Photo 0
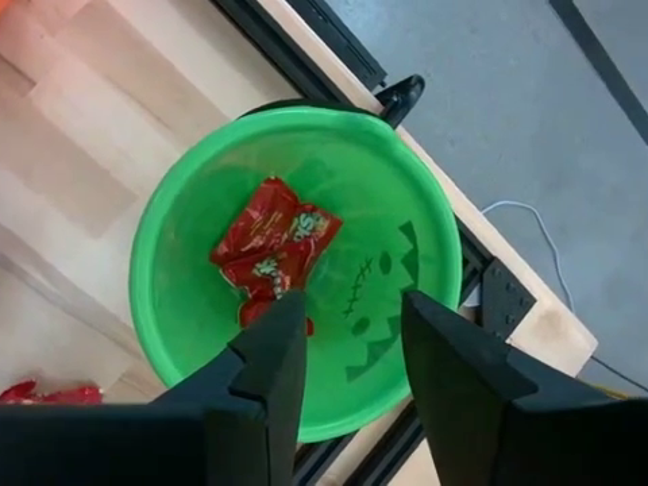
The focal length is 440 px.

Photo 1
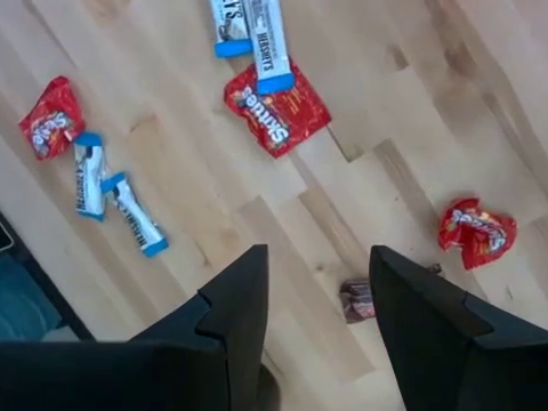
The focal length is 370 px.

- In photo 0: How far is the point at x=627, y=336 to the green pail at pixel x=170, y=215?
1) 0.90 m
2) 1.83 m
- 2
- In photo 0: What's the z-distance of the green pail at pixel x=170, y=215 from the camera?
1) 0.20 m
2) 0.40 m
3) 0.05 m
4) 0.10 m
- 1
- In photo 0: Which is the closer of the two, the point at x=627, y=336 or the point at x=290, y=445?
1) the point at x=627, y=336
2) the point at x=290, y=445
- 2
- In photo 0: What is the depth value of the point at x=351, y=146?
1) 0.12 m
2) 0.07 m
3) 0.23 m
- 3
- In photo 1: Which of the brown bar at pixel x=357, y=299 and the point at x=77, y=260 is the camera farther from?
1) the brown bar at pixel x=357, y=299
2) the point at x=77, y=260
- 2
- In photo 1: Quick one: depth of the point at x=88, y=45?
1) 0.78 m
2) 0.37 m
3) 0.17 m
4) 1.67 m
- 2
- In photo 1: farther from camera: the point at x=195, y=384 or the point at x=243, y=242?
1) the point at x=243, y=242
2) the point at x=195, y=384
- 1
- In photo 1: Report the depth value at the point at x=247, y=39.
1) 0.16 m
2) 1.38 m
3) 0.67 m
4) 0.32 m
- 4
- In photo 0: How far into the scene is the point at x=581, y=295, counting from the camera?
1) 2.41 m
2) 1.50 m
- 2
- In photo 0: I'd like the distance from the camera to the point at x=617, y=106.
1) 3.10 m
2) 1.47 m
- 2
